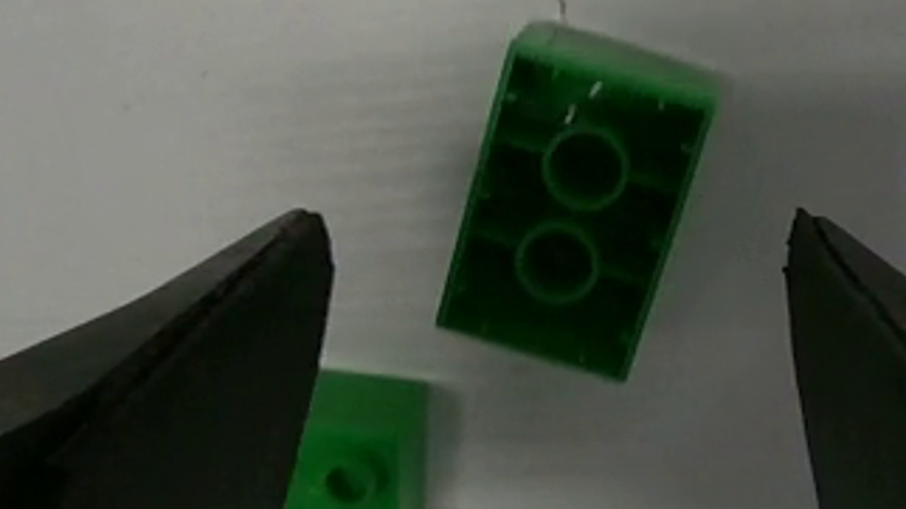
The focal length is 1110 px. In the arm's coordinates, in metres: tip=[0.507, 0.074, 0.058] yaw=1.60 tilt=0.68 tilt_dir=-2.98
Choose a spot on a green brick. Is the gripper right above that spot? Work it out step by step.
Green brick: at (597, 119)
Going straight down, the gripper lands at: (574, 206)
Gap right in the picture ≈ 0.003 m
Gap up in the picture ≈ 0.013 m
Picture right, in the arm's axes = (cos(yaw), sin(yaw)) = (cos(1.60), sin(1.60)) = (-0.029, 1.000)
Picture up, in the arm's axes = (-sin(yaw), cos(yaw)) = (-1.000, -0.029)
Move = gap right × picture right + gap up × picture up = 0.003 × (-0.029, 1.000) + 0.013 × (-1.000, -0.029) = (-0.013, 0.003) m
Goal = tip + move = (0.507, 0.074) + (-0.013, 0.003) = (0.494, 0.077) m
Distance to move = √((-0.013)² + 0.003²) = 0.013 m
Lined up (within 0.02 m)? 0.013 < 0.02, so yes
